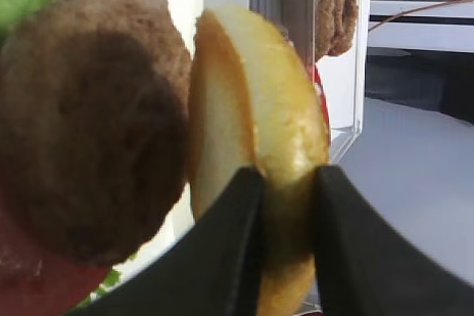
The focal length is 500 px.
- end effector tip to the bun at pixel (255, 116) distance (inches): 1
